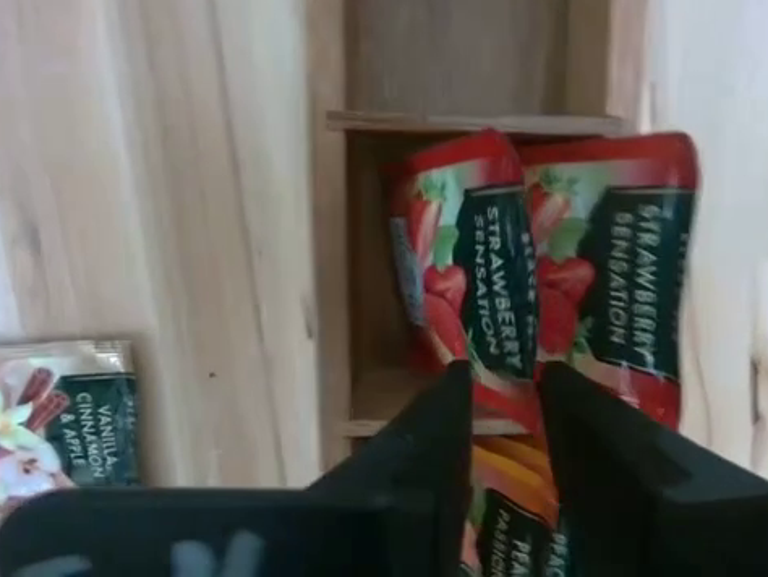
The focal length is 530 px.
1. whats the distance to the red strawberry sachet at (460, 226) from the gripper fingers
Answer in a sentence.
The distance from the fingertips to the red strawberry sachet at (460, 226) is 38 millimetres.
